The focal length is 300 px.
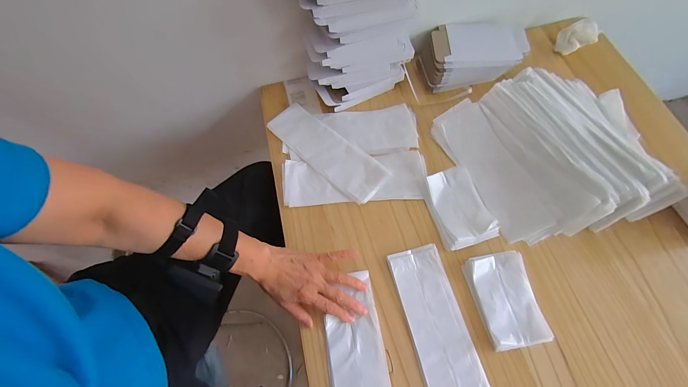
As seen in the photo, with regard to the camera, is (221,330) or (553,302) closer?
(553,302)

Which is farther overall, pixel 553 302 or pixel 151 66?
pixel 151 66

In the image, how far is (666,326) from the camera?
428 millimetres

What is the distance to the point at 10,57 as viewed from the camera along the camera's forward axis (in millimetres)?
506

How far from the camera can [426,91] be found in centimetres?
60.7

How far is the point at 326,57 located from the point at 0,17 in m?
0.514

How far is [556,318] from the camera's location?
0.446 meters

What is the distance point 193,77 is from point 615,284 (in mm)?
824

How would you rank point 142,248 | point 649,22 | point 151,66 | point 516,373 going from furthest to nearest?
1. point 649,22
2. point 151,66
3. point 516,373
4. point 142,248

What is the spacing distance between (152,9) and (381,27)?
1.232 ft

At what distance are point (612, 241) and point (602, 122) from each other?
191mm

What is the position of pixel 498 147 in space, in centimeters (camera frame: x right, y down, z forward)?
(27.0, -8.0, 51.6)

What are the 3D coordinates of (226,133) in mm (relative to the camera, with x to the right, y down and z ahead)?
(-295, -150, 744)

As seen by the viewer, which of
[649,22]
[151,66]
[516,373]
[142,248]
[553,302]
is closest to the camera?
[142,248]

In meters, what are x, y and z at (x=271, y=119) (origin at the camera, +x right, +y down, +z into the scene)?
(-0.142, -0.146, 0.582)

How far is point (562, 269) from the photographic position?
18.47 inches

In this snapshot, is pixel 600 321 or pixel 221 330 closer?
pixel 600 321

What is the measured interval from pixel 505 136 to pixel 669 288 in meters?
0.326

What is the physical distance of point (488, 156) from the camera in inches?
20.53

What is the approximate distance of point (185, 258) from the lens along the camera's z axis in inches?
14.36

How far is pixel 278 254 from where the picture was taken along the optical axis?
431mm

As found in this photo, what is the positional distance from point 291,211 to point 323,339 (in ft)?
0.691

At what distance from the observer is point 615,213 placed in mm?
440
